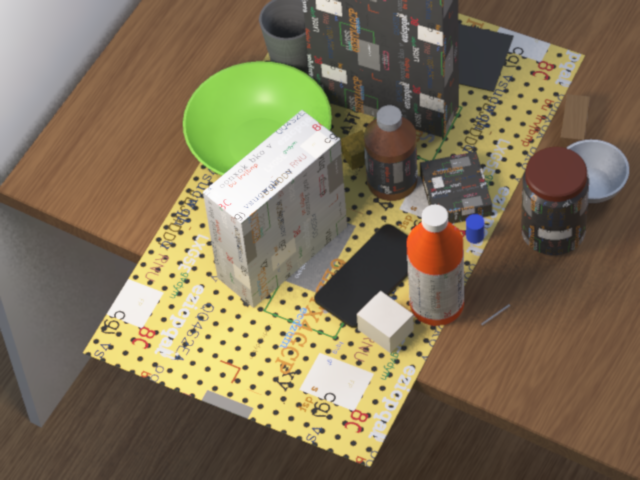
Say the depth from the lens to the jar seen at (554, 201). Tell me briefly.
2.77 m or so.
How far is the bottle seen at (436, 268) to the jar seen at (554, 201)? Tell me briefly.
I'd say 0.17 m.
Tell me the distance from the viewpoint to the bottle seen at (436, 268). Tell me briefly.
Somewhere near 2.71 m.
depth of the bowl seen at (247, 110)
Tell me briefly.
Close to 3.01 m.
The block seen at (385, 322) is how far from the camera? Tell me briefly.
The camera is 2.78 m from the block seen at (385, 322).
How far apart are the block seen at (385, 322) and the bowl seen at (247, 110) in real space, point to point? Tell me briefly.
~0.39 m
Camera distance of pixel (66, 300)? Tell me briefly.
About 3.41 m.
